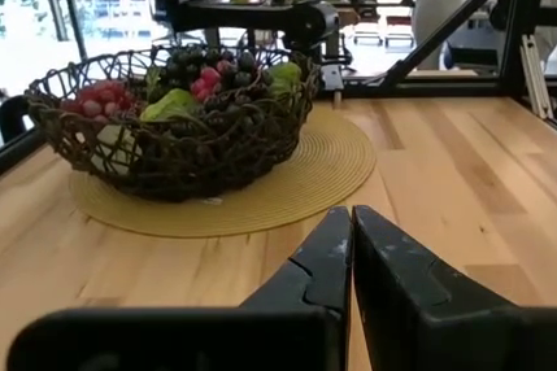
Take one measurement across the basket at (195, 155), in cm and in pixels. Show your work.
Real size ≈ 25.2 cm
Opposite edges: (35, 124), (301, 124)
Size in pixels = 301 − 35 = 266 px
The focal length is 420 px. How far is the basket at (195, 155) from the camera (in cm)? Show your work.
Distance = focal length × real size / size in pixels = 420 × 25.2 / 266 = 39.8 cm
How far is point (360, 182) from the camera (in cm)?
47.0
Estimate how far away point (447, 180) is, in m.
0.47
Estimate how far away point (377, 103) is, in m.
0.72
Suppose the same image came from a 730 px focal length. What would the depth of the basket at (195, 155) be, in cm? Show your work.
Distance = focal length × real size / size in pixels = 730 × 25.2 / 266 = 69.2 cm
